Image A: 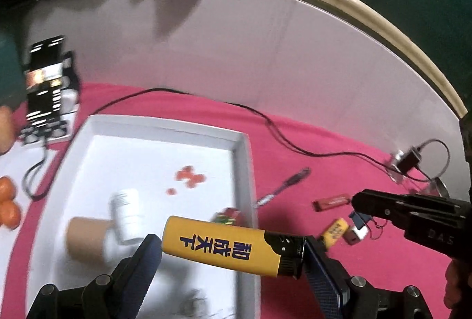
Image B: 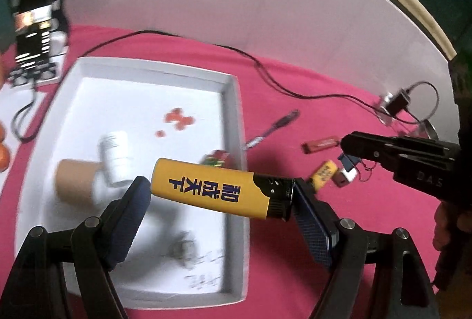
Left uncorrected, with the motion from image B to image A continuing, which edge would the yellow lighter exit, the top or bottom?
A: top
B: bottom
B
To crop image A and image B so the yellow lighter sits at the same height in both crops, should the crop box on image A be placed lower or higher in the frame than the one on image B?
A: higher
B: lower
B
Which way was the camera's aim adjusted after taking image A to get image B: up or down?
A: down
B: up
A
